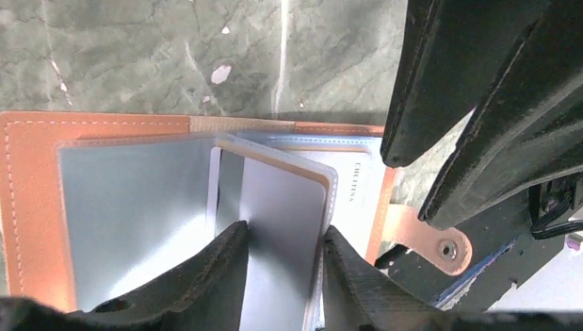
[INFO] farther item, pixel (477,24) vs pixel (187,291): pixel (477,24)
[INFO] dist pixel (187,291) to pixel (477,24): 10 cm
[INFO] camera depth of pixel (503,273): 31 cm
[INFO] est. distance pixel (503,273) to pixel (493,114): 27 cm
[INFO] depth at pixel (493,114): 9 cm
